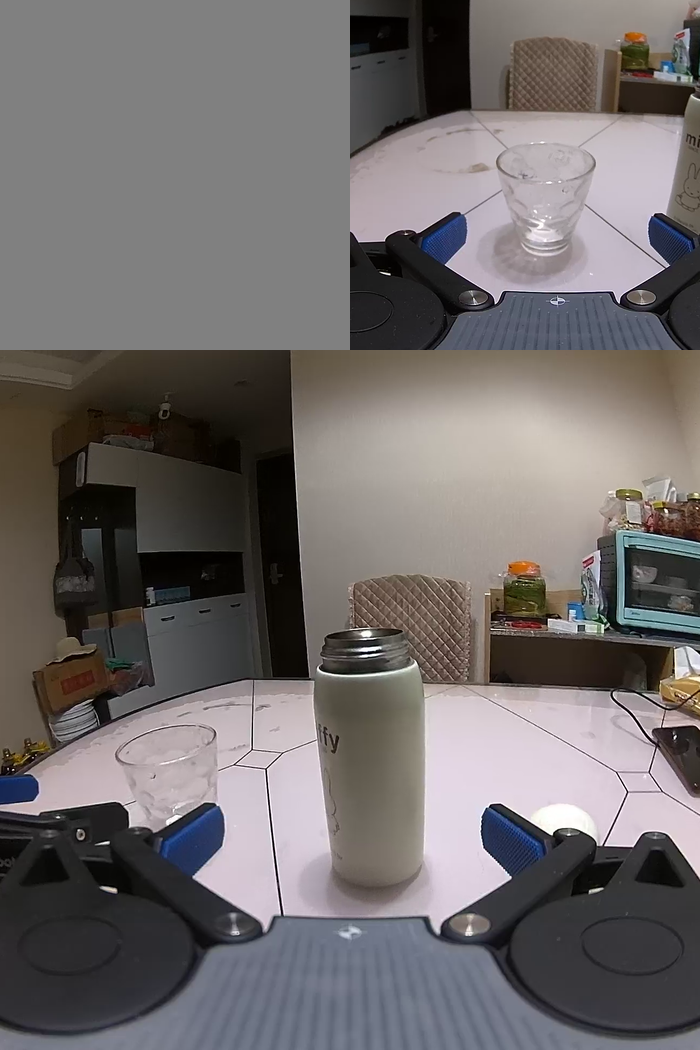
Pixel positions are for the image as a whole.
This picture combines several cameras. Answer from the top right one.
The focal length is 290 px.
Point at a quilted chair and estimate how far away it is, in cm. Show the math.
Position in the image: (552, 73)
Edge pixels: (508, 72), (598, 75)
Size in pixels = sqrt((598 - 508)^2 + (75 - 72)^2) = 90 px
Actual size: about 42.6 cm
Depth = focal length * actual size / size in pixels = 290 * 42.6 / 90 = 137.3 cm
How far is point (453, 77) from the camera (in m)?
2.96
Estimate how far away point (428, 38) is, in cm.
284.5
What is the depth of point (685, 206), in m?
0.26
